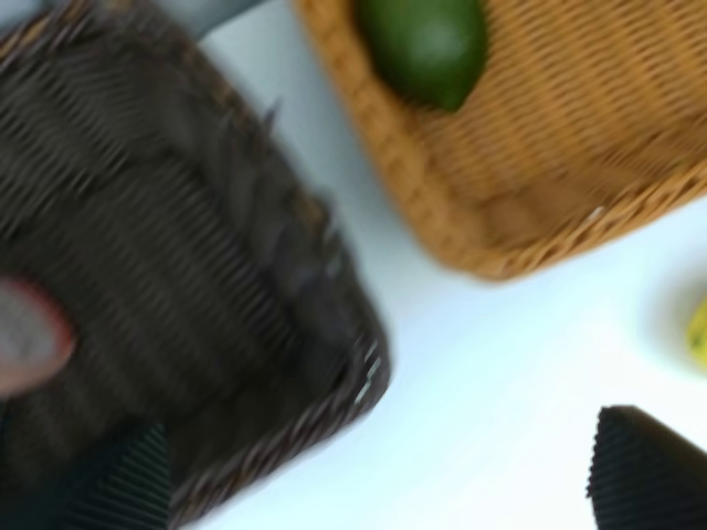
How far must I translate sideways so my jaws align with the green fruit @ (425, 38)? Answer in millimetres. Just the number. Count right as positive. 29
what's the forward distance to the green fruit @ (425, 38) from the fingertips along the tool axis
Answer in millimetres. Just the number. 227
